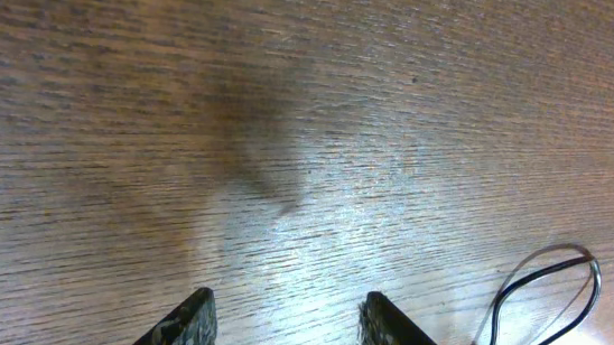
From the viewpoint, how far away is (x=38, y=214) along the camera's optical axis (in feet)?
0.25

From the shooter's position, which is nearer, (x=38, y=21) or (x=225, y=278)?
(x=38, y=21)

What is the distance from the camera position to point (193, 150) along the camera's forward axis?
0.273 feet

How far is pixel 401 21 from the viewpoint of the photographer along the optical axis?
9.0 cm

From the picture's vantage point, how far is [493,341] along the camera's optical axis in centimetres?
21.8

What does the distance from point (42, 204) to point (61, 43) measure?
34mm

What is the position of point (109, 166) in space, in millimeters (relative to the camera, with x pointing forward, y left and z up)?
(77, 43, 1)

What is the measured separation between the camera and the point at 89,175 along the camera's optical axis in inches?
2.99

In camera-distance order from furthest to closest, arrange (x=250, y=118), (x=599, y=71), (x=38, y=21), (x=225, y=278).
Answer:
(x=599, y=71)
(x=225, y=278)
(x=250, y=118)
(x=38, y=21)

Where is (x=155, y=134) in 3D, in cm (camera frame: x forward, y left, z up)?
(7.8, 3.3, 0.8)

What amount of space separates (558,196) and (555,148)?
0.03 metres

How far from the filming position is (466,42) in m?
0.10

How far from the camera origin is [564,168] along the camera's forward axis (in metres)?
0.15

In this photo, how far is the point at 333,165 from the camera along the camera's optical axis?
4.03 inches

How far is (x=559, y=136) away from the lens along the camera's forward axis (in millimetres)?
142

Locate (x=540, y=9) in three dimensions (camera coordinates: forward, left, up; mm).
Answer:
(106, -67, 47)

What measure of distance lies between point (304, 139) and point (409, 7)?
41 mm

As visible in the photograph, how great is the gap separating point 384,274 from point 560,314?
0.19 m

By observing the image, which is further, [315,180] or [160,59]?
[315,180]

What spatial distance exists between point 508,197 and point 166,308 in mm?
133

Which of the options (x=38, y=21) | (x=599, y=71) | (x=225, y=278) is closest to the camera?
(x=38, y=21)

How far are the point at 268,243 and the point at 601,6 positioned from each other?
12.6 cm

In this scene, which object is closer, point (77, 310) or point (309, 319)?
point (77, 310)
